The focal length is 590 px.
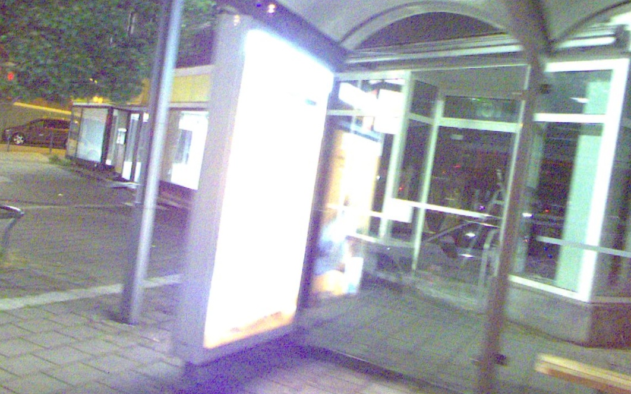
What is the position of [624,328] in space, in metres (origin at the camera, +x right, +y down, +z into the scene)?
(3.41, 1.40, 7.02)

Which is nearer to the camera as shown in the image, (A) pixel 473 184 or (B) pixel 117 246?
(B) pixel 117 246

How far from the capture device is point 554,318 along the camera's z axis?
683 centimetres

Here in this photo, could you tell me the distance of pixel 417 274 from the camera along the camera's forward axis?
9.07 meters

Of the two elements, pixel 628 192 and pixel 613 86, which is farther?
pixel 628 192

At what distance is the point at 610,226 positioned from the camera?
22.5 ft

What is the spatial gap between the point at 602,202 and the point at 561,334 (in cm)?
145

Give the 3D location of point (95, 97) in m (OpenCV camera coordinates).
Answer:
(-2.42, -1.05, 6.18)

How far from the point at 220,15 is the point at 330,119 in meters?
1.44

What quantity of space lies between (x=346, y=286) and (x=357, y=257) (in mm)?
1529

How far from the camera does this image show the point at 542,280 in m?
7.46

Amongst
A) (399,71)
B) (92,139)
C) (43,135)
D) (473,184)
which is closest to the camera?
(399,71)

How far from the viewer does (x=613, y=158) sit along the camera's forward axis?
6.63 meters

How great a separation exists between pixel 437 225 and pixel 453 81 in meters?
7.04

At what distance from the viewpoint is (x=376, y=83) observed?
32.1 ft

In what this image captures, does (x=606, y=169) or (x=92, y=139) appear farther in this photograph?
(x=92, y=139)

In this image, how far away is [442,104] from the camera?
9.33 meters

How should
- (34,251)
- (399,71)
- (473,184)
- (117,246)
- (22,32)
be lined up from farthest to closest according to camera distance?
(473,184) > (399,71) > (117,246) > (34,251) > (22,32)

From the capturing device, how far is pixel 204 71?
13.8 m

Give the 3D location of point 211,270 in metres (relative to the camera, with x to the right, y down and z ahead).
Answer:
(-1.36, 0.93, 7.58)

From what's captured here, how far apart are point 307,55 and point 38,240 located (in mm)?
5583

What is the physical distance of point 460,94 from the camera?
9199 mm

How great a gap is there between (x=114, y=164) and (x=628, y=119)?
1572 centimetres
